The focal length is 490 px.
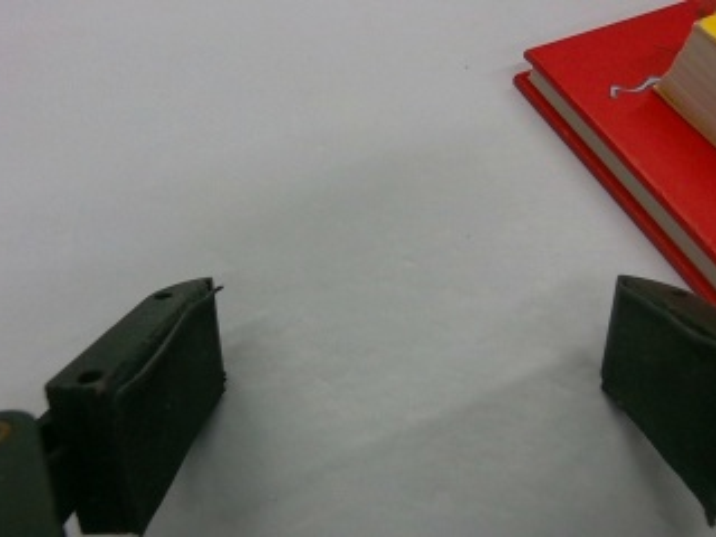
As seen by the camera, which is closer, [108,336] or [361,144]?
[108,336]

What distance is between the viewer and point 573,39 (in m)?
0.134

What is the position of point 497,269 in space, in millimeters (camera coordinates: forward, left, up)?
(113, -33, 0)

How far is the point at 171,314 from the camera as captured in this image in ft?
0.245

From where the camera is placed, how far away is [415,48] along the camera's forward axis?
5.94 inches

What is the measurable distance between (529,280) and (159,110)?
0.111 m

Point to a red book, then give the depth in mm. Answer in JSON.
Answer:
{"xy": [688, 189], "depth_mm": 108}

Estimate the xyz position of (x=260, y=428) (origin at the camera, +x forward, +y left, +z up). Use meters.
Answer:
(0.097, 0.019, -0.032)

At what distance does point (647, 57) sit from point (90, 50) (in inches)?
6.48

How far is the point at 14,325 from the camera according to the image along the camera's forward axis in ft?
0.357

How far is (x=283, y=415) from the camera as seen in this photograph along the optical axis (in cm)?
9.8

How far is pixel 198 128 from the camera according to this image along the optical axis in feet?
0.446

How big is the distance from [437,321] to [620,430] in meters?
0.042

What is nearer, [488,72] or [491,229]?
[491,229]

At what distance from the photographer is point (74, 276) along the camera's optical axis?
11.4cm

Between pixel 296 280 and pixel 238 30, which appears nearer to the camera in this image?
pixel 296 280

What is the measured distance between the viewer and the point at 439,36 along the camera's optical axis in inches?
6.03

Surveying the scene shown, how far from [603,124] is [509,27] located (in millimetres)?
57
